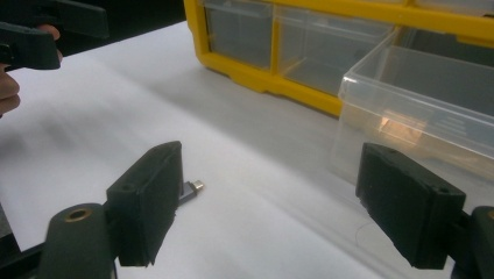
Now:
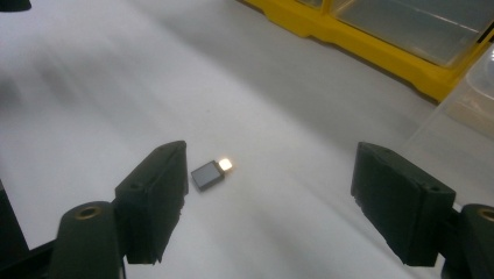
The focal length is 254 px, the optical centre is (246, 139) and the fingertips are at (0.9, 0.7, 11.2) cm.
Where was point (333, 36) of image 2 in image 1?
[282, 89]
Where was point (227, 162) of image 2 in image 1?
[199, 182]
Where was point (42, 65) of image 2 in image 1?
[47, 122]
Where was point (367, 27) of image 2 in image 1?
[307, 82]
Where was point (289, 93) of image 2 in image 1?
[251, 132]
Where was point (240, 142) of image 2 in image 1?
[210, 168]
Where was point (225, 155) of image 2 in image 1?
[197, 178]
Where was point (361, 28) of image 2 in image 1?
[303, 83]
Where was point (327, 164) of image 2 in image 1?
[286, 183]
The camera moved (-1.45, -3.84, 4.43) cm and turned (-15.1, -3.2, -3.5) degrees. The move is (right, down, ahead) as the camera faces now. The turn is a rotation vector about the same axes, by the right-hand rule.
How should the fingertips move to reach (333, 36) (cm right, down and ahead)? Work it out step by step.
Match in image 1: (282, 89)
Lens distortion: small
Without the rotation = (282, 89) rotated by (15.1, 3.2, 3.5) degrees = (306, 16)
Disparity in x = 306 - 333 = -27 px
Pixels from centre = 306 - 246 = 60 px
Depth = (focal length * move right - pixels from centre * move ahead) / disparity = (254 * (-1.45) - 60 * 4.43) / (-27) = (-368.3 - 265.8) / (-27) = -634.1 / (-27) = 23.5 cm
Right of the camera = (x - centre x) * depth / focal length = (333 - 246) * 23.5 / 254 = 8.0 cm
Down from the camera = (y - centre y) * depth / focal length = (36 - 139) * 23.5 / 254 = -9.5 cm
From the fingertips = (right, down, depth) - fingertips = (8.0, -9.5, 23.5) - (0.9, 0.7, 11.2) = (7.1, -10.2, 12.3) cm
Between the fingers? no
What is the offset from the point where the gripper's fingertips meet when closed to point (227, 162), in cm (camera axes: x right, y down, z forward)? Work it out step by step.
Match in image 1: (199, 182)
Lens distortion: small
Without the rotation = (199, 182) rotated by (15.1, 3.2, 3.5) degrees = (213, 112)
Disparity in y = 112 - 162 = -50 px
Pixels from centre = 112 - 139 = -27 px
Depth = (focal length * move down - pixels from centre * move ahead) / disparity = (254 * (-3.84) - (-27) * 4.43) / (-50) = (-975.36 - (-119.61)) / (-50) = -855.75 / (-50) = 17.1 cm
Right of the camera = (x - centre x) * depth / focal length = (227 - 246) * 17.1 / 254 = -1.3 cm
Down from the camera = (y - centre y) * depth / focal length = (162 - 139) * 17.1 / 254 = 1.5 cm
From the fingertips = (right, down, depth) - fingertips = (-1.3, 1.5, 17.1) - (0.9, 0.7, 11.2) = (-2.2, 0.8, 5.9) cm
Between the fingers? no
